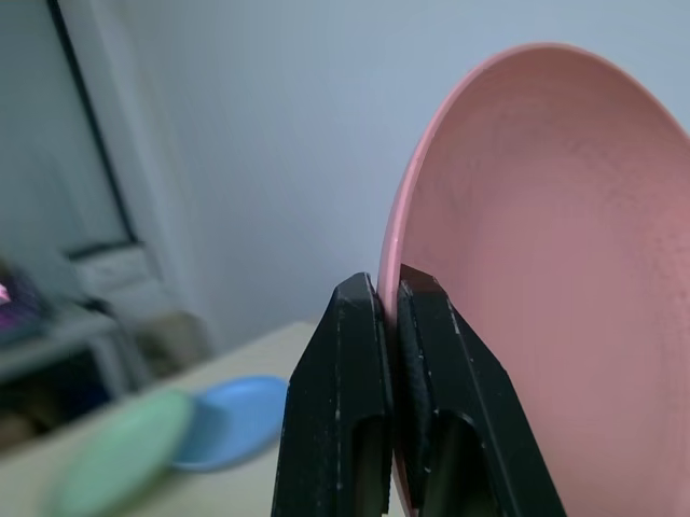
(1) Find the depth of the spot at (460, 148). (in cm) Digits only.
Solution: 12.2
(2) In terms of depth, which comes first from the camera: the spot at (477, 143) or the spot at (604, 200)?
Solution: spot at (477, 143)
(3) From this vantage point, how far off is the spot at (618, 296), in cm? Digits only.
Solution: 16.2
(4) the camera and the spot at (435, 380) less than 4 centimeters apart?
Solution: No.
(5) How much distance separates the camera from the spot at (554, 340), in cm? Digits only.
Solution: 13.9
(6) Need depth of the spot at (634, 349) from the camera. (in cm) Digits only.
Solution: 16.0
